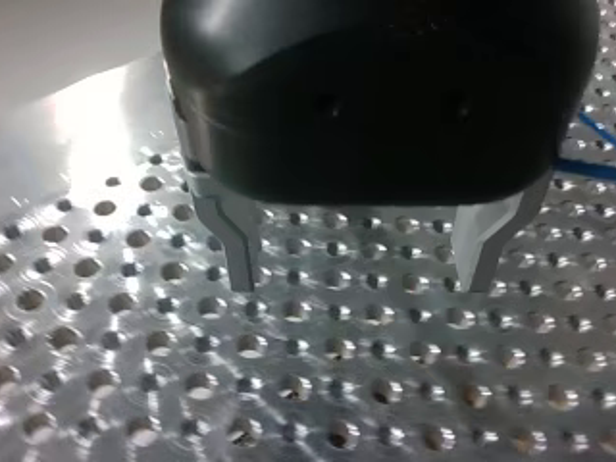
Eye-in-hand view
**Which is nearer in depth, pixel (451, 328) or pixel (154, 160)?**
Should be pixel (451, 328).

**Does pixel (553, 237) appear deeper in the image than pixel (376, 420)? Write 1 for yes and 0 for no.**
1

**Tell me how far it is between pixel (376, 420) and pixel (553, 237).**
approx 0.112m

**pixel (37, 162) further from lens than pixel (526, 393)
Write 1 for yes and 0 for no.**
1

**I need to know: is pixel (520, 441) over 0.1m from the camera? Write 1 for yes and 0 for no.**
1

